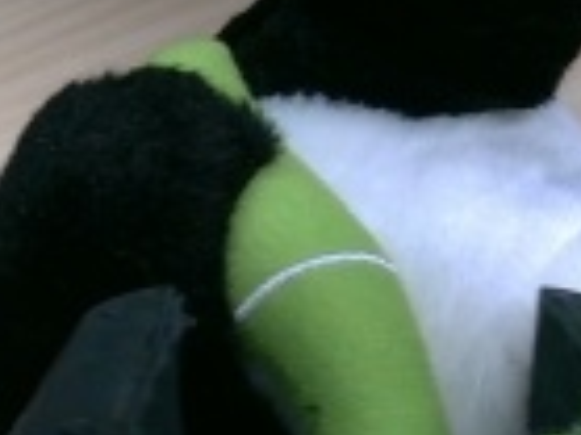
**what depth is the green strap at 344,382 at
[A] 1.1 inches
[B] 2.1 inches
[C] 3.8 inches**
C

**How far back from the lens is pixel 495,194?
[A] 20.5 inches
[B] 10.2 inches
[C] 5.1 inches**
C

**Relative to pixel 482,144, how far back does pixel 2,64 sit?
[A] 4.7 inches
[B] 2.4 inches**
A

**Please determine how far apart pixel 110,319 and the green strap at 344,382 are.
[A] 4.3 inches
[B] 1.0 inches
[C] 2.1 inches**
B

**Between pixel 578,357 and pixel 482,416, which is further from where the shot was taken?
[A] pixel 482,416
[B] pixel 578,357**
A

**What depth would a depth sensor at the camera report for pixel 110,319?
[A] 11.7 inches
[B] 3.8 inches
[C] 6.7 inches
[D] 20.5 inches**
B

